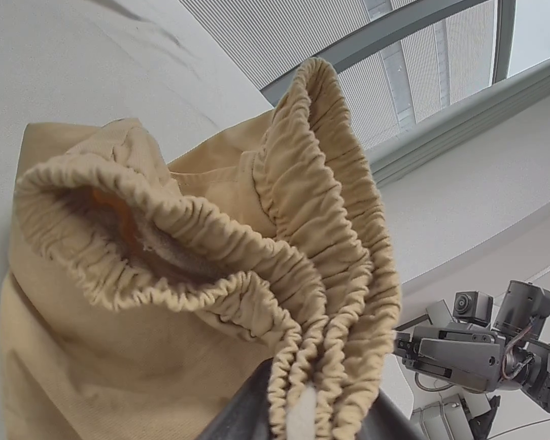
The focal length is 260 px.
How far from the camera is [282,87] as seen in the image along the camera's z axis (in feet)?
4.132

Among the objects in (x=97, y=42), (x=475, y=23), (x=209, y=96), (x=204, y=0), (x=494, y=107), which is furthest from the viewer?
(x=494, y=107)

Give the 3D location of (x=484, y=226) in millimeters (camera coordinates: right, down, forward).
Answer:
(1476, 43, 1513)

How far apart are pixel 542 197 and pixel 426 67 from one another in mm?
1299

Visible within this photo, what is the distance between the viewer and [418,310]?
1964 millimetres

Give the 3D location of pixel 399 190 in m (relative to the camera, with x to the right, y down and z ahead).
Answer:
(0.948, -0.234, 1.874)

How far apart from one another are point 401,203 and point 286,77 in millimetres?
1233

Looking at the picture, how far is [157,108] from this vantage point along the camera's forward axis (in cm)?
34.9

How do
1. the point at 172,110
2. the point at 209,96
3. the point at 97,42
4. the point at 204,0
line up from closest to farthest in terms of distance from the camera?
the point at 97,42
the point at 172,110
the point at 209,96
the point at 204,0

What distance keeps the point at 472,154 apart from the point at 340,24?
1.397m

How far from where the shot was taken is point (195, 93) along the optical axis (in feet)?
1.601

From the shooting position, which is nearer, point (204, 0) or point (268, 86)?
point (204, 0)

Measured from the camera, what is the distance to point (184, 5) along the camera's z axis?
850mm

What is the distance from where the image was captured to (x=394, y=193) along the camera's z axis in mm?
1884

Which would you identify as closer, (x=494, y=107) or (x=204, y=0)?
(x=204, y=0)

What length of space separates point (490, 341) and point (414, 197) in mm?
1893

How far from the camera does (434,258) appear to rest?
1645 mm

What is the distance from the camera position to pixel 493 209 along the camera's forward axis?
150.1 cm

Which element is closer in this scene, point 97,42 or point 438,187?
point 97,42

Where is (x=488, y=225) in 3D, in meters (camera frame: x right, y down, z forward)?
(1.501, 0.036, 1.502)

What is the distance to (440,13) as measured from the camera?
954mm

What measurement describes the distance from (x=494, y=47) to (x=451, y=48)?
447 millimetres

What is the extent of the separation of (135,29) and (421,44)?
1.417 meters
